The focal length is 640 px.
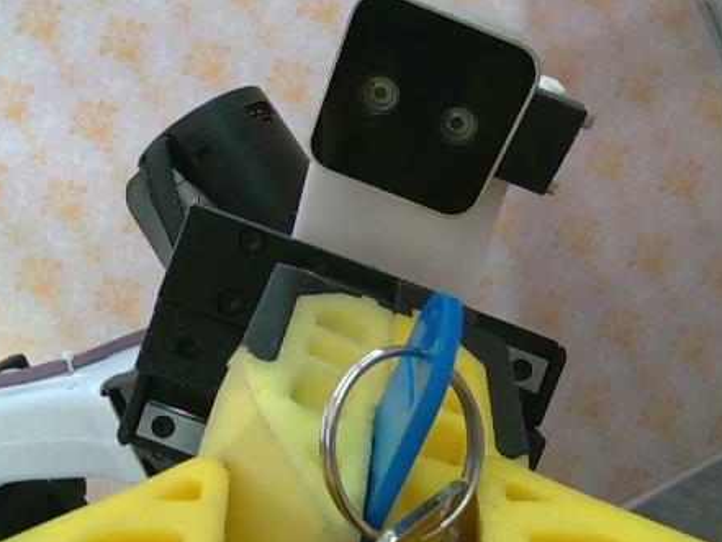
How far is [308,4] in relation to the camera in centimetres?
69.9

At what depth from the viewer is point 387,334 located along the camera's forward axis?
12.3 cm

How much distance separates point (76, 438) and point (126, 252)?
432 millimetres

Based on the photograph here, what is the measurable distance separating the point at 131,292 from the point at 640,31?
65.4 cm

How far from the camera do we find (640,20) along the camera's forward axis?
72.2cm

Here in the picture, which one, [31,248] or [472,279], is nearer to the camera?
[472,279]

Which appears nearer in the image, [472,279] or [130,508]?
[130,508]

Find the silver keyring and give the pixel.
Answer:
(401,416)

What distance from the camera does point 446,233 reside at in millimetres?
153

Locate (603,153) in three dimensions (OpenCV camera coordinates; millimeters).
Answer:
(281, -137, 739)

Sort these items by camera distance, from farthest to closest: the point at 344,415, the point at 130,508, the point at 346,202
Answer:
the point at 346,202 > the point at 344,415 > the point at 130,508

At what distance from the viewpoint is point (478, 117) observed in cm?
13.8

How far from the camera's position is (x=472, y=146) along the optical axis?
141mm

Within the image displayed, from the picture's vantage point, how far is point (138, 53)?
2.278ft

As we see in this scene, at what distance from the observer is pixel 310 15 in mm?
700

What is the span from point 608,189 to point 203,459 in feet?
2.412

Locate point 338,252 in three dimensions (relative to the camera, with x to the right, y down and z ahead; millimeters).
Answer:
(-6, -5, 160)
